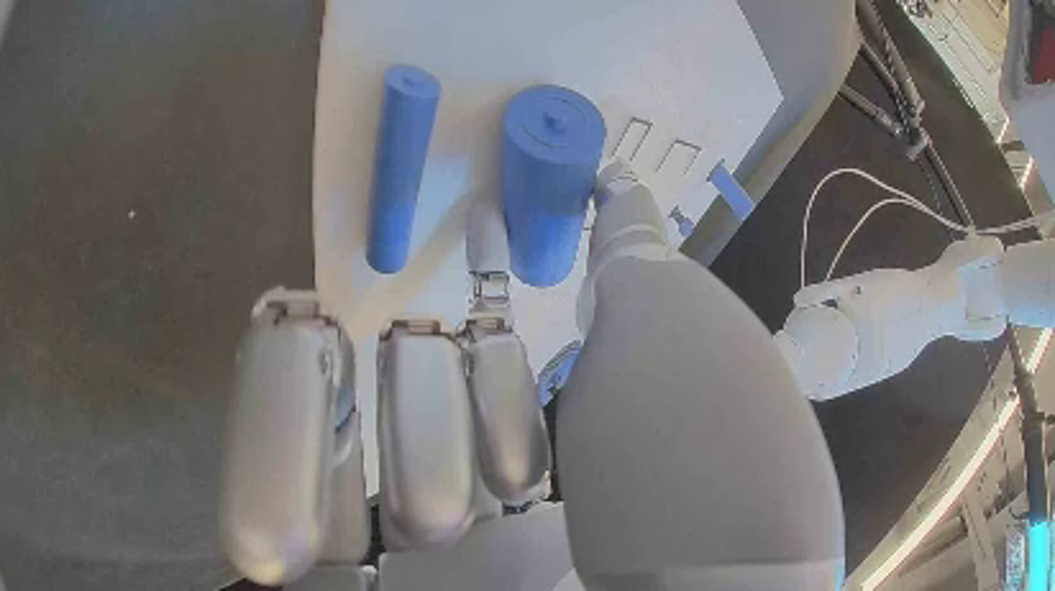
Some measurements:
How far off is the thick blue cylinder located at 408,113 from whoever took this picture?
7.0 centimeters.
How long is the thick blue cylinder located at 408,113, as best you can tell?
4.8 centimeters.
